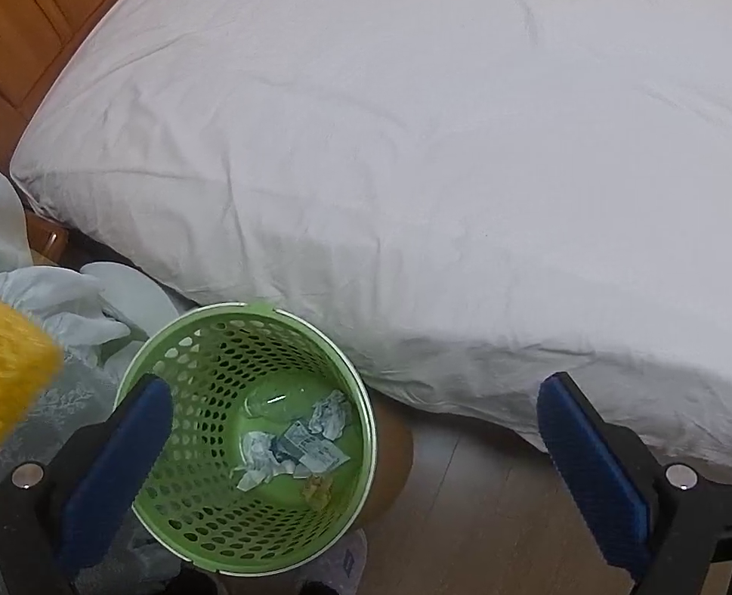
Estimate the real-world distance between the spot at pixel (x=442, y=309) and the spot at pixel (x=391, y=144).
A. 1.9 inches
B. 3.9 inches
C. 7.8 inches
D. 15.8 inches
C. 7.8 inches
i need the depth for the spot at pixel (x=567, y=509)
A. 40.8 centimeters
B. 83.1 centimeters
B. 83.1 centimeters
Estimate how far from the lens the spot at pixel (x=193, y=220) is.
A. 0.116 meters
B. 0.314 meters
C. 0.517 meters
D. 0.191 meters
C. 0.517 meters
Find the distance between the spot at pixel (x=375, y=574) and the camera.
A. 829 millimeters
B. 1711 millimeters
A. 829 millimeters
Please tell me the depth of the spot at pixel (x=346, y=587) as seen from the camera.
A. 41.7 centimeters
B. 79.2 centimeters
B. 79.2 centimeters
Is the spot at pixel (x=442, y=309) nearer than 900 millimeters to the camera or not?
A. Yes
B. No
A. Yes
